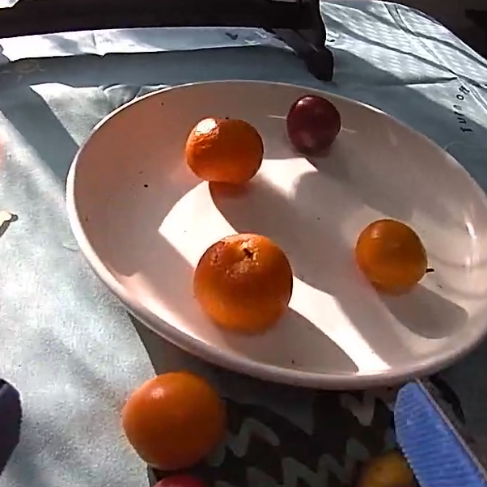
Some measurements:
**Give the pixel coordinates of a plate.**
(466, 217)

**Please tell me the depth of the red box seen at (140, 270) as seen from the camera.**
Not in frame.

